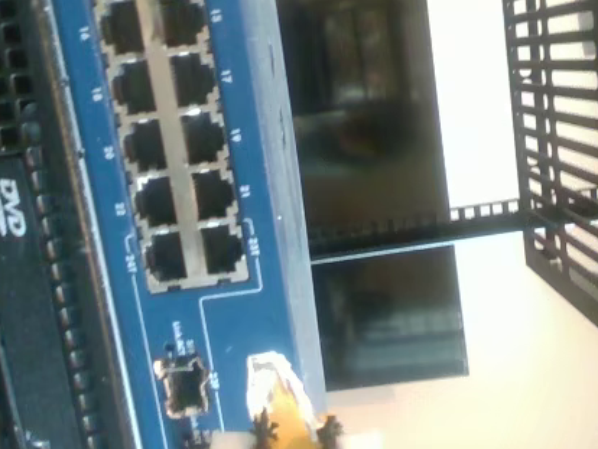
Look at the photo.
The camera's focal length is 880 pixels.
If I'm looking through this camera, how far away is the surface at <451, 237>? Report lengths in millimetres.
912 mm
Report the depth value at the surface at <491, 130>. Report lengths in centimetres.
258.3 cm
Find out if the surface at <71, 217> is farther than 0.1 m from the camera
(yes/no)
yes
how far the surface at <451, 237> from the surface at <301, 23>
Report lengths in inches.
76.1 in
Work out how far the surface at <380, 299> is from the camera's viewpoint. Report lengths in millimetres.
2932 mm
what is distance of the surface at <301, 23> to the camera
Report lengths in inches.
107.6 in
